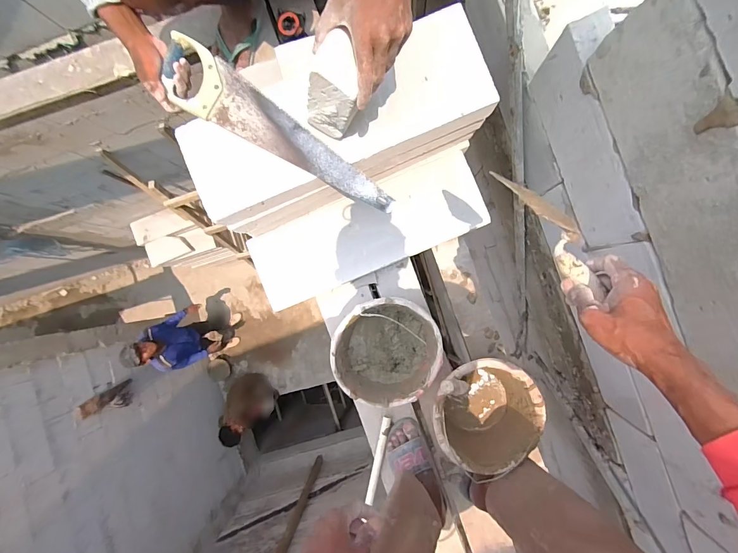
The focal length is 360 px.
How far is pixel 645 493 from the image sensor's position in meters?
0.93

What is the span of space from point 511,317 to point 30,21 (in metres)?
2.13

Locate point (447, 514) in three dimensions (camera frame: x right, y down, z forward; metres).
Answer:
(0.214, 0.650, 0.975)

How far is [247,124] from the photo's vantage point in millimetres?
693

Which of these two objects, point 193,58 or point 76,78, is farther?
point 76,78

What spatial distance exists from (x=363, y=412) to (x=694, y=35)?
0.99 meters

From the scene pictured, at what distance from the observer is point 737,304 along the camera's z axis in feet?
1.57

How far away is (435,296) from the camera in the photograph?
39.04 inches

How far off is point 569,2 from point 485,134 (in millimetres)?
398

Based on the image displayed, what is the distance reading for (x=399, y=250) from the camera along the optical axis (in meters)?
0.92

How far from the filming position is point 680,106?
459 mm

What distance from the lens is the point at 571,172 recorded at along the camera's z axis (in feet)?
2.53

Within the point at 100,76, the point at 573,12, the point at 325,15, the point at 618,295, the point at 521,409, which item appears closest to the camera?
the point at 618,295

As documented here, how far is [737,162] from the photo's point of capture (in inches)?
16.33

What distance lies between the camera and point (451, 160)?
887 mm

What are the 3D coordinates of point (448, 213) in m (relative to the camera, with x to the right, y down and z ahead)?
(0.202, -0.160, 0.905)

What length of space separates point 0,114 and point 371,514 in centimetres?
173.3

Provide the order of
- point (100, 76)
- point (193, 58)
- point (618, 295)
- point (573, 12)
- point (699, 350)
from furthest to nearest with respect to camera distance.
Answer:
point (100, 76), point (573, 12), point (193, 58), point (699, 350), point (618, 295)

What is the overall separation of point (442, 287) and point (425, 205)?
235mm

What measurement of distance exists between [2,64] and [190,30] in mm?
890

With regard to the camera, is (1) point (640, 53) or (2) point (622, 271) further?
(1) point (640, 53)

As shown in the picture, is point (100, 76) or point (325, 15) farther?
point (100, 76)

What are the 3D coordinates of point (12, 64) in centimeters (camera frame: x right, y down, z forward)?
(-133.9, -79.5, 133.8)
